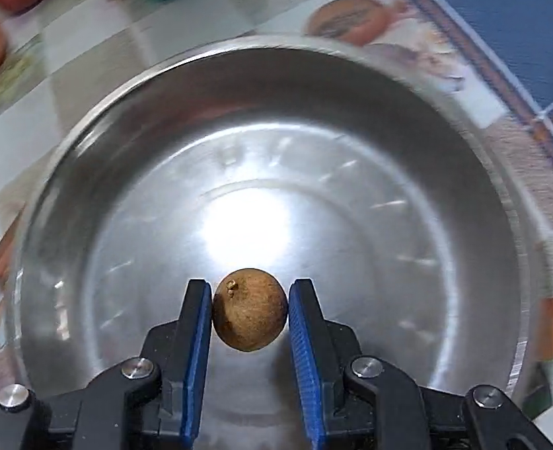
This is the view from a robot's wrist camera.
Q1. So how far away from us is the small brown fruit at 250,308 in this picture?
[a] 27 cm
[b] 12 cm
[c] 57 cm
[d] 6 cm
A1. b

Q2. Depth of the spot at 213,361 from the viewer?
[a] 18 cm
[b] 36 cm
[c] 72 cm
[d] 9 cm
A2. a

Q3. I want to know how far the spot at 528,60 is from the small brown fruit at 250,308.
[a] 68 cm
[b] 20 cm
[c] 37 cm
[d] 11 cm
A3. b

Q4. Between the spot at 323,430 and the spot at 184,164, what's the distance?
[a] 16 cm
[b] 8 cm
A4. a

Q5. Depth reading at the spot at 43,440?
[a] 13 cm
[b] 3 cm
[c] 6 cm
A5. c

Q6. I'd like the distance from the camera to the spot at 323,430.
[a] 4 cm
[b] 7 cm
[c] 2 cm
[d] 13 cm
A6. b

Q7. How far away from the viewer does the spot at 522,139 sit?
[a] 8 cm
[b] 18 cm
A7. b

Q8. Between the spot at 213,361 and the spot at 58,318, what's the distance?
[a] 8 cm
[b] 17 cm
A8. a

